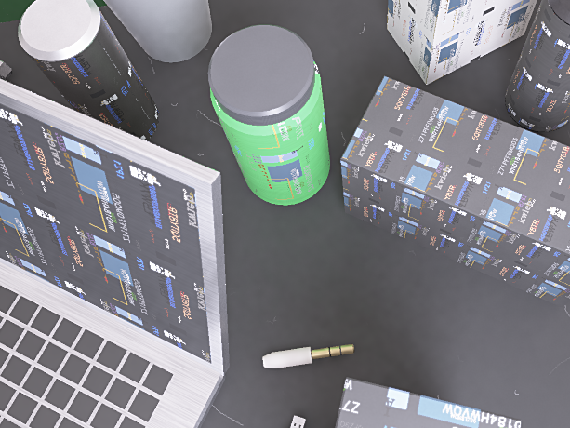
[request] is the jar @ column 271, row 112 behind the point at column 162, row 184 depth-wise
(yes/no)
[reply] Yes
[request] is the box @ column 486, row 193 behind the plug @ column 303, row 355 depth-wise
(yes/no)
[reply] No
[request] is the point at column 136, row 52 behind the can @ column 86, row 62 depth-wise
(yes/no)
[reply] Yes
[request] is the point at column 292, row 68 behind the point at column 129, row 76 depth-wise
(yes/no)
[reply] No
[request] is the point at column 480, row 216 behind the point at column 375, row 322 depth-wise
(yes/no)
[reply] No
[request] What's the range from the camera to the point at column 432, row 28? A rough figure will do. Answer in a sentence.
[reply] Measured from the camera, the point at column 432, row 28 is 455 millimeters away.
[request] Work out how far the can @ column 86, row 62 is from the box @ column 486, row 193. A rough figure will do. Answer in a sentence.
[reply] The 3D distance between the can @ column 86, row 62 and the box @ column 486, row 193 comes to 260 millimeters.
